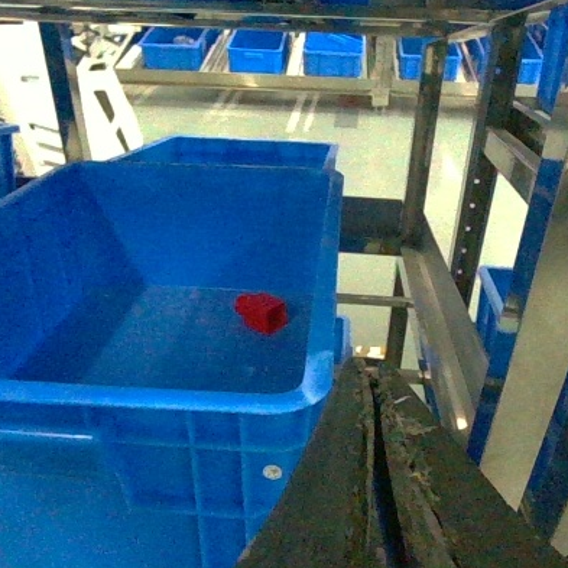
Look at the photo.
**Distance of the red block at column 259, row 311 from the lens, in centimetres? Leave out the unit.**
64.0

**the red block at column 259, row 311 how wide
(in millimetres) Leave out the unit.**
58

